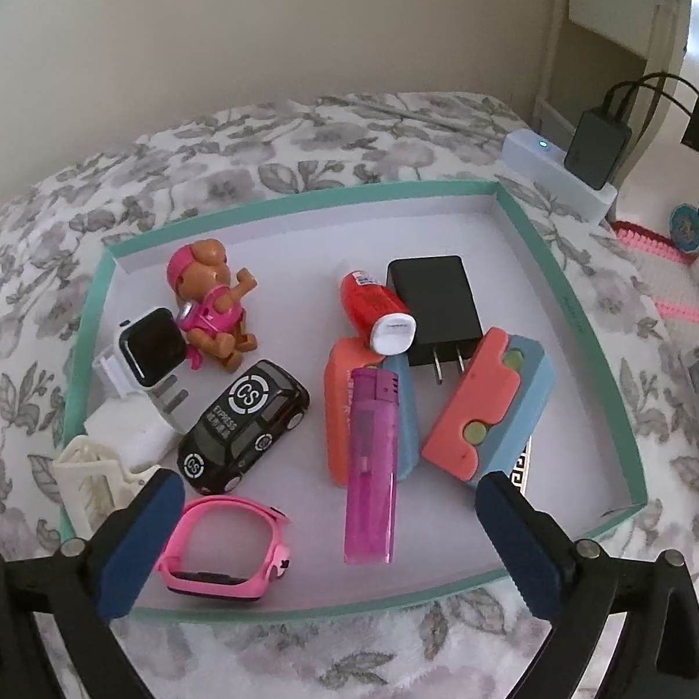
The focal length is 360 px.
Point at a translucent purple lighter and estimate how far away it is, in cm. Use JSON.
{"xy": [373, 406], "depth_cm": 14.3}
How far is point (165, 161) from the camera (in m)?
0.31
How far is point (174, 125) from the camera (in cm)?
36.0
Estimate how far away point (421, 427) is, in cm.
16.9
